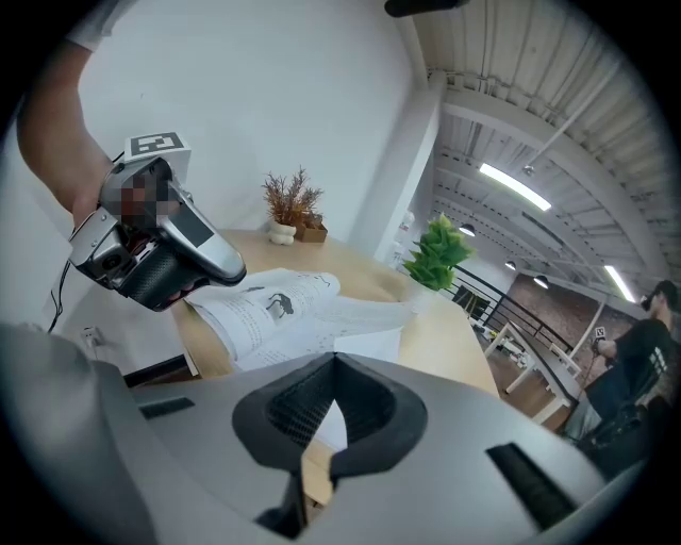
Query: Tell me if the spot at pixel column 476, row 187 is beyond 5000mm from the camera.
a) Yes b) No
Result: b
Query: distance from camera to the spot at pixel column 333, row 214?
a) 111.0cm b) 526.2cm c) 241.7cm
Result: a
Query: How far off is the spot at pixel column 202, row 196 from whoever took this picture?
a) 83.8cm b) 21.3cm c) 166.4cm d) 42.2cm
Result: d
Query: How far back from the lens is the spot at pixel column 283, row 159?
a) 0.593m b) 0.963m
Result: a
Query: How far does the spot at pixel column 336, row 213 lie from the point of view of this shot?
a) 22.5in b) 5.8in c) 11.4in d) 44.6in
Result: d
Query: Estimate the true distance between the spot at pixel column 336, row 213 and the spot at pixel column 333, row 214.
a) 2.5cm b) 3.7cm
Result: b
